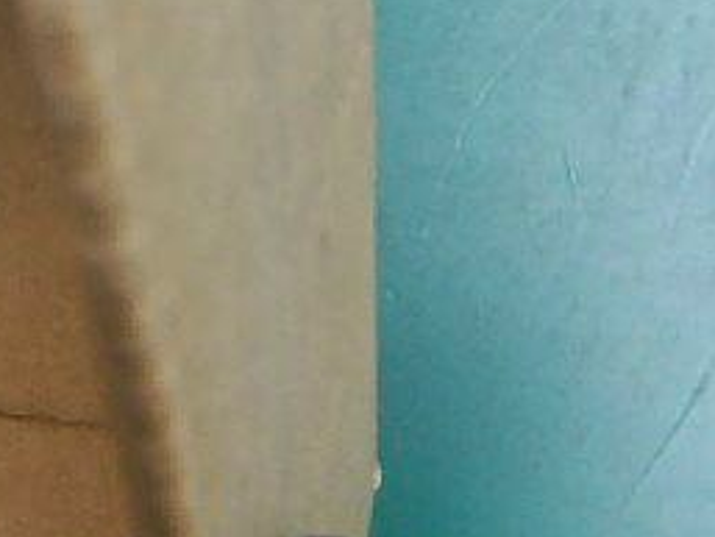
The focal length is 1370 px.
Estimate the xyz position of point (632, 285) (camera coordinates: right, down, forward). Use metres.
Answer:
(0.058, 0.004, 0.300)

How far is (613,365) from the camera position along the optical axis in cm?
29.6

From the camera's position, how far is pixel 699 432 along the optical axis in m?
0.29

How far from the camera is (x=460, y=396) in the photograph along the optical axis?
0.30m

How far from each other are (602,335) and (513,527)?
4.5 cm

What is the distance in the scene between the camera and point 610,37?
31.6 cm

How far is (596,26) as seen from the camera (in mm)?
317

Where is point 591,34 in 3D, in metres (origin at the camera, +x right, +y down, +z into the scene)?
(0.052, -0.053, 0.317)

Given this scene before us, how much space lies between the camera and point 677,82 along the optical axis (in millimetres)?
310

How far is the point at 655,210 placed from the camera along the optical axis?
11.94 inches

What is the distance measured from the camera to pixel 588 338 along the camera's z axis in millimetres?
298

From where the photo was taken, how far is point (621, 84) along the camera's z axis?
31.3 centimetres

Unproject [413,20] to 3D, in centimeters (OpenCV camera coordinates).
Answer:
(1.3, -5.8, 32.7)
